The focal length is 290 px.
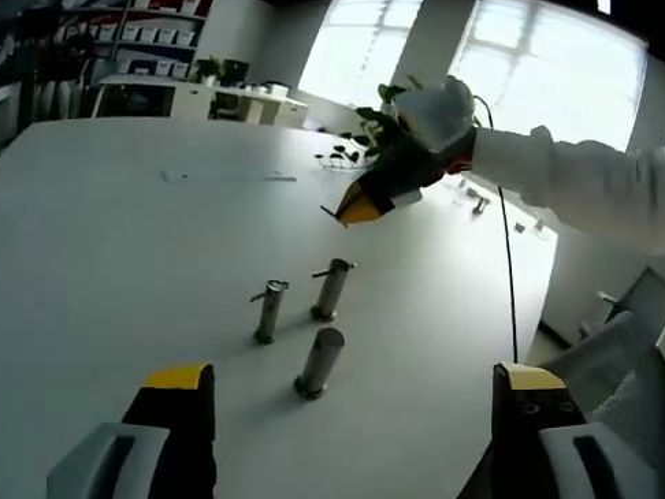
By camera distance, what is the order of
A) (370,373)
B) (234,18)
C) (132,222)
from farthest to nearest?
1. (234,18)
2. (132,222)
3. (370,373)

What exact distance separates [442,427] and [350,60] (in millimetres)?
3969

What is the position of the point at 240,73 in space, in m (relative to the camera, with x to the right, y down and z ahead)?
(-1.243, -2.296, 3.160)

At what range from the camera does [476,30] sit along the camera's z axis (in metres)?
1.963

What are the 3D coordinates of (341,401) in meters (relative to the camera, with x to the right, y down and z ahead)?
(0.006, 0.125, 0.215)

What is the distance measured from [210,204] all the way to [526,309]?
0.585m

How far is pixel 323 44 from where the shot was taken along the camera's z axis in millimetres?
3498

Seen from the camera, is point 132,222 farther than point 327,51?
No

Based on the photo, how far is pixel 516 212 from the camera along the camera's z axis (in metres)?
1.467

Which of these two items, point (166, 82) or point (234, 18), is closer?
point (166, 82)

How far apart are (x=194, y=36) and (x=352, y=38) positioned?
284.1 cm

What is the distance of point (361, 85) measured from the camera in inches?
123.95

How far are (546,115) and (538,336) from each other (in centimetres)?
184.0

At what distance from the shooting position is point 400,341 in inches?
11.74

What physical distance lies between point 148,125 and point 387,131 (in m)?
0.747

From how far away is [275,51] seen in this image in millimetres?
4256

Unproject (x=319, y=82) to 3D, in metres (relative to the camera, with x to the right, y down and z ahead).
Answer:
(-0.211, -2.371, 3.646)

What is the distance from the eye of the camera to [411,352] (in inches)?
11.31

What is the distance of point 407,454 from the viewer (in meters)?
0.182

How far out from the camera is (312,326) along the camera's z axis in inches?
11.07

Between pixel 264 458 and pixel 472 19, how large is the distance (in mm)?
3303

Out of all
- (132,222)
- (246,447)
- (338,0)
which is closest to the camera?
(246,447)

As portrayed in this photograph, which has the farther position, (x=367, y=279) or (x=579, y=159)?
(x=367, y=279)
